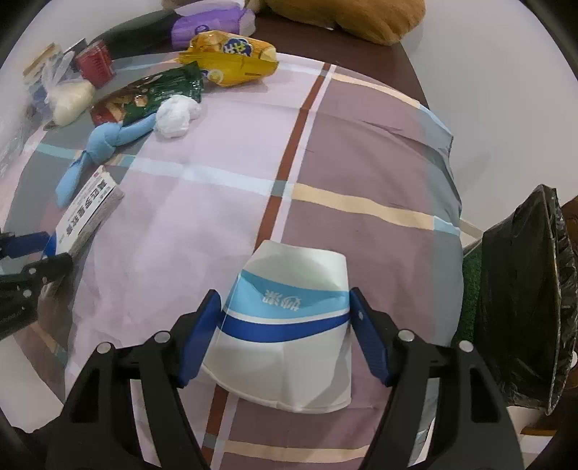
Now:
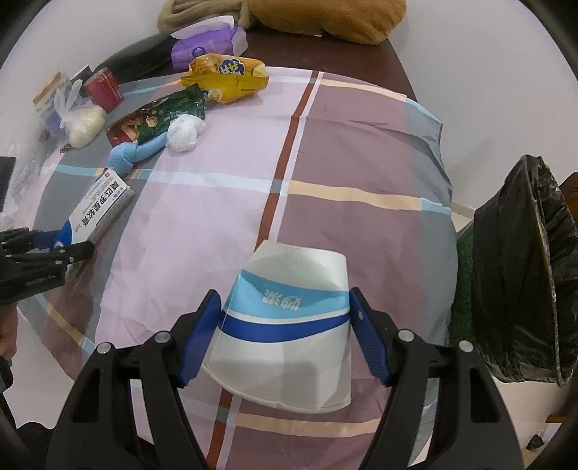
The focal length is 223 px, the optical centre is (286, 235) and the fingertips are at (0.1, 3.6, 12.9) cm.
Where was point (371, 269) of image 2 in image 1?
[381, 293]
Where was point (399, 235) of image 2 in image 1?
[411, 256]
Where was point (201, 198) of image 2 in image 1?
[191, 196]
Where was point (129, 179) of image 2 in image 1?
[109, 165]
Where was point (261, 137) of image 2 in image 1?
[264, 129]
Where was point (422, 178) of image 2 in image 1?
[435, 194]
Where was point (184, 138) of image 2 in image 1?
[175, 122]
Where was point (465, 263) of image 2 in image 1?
[471, 288]
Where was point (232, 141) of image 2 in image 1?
[229, 130]
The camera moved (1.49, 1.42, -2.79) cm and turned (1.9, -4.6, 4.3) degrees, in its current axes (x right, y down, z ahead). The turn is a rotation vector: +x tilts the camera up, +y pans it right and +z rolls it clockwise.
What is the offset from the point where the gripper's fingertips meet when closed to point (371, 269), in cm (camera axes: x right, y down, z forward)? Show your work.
Match in image 1: (381, 293)
Lens distortion: too large to triangulate
Depth by eye ≈ 17.0 cm
Right of the camera ≈ 7.0 cm
Down from the camera ≈ 2.8 cm
From the fingertips = (right, down, depth) − fingertips = (7.0, 2.8, 17.0) − (0.1, 3.6, 12.9) = (6.9, -0.8, 4.1) cm
Would the fingertips close on that exact spot? no
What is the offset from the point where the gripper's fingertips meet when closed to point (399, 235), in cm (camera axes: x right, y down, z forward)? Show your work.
Match in image 1: (411, 256)
Lens distortion: too large to triangulate
Depth by eye ≈ 18.0 cm
Right of the camera ≈ 10.1 cm
Down from the camera ≈ 0.0 cm
From the fingertips = (right, down, depth) − fingertips = (10.1, 0.0, 18.0) − (0.1, 3.6, 12.9) = (10.0, -3.6, 5.1) cm
Would the fingertips close on that exact spot? no
